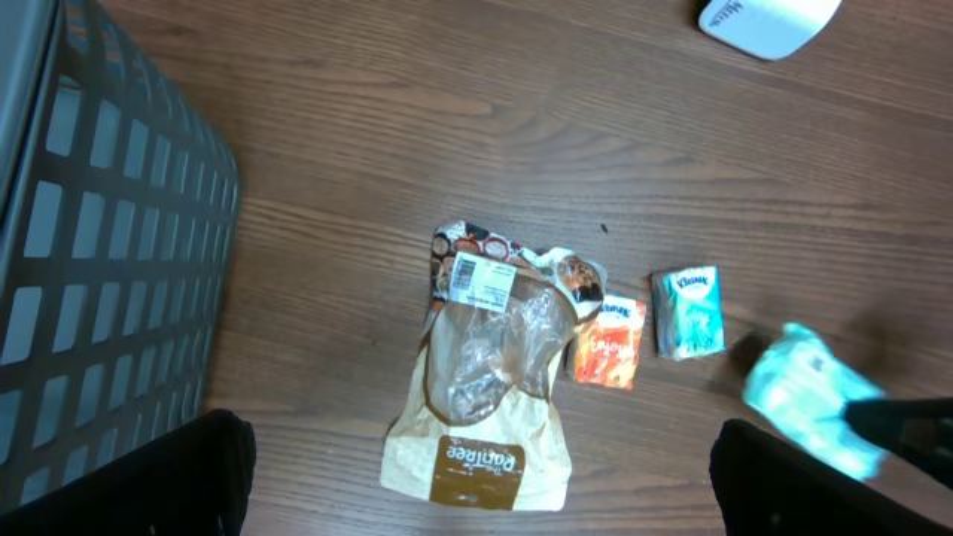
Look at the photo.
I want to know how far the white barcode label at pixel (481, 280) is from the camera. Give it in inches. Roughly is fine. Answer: approx. 15 in
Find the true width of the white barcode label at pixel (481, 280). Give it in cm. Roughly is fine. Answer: approx. 5 cm
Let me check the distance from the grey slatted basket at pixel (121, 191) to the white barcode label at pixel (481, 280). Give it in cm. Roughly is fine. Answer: approx. 23 cm
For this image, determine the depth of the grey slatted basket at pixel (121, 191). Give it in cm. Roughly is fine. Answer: approx. 21 cm
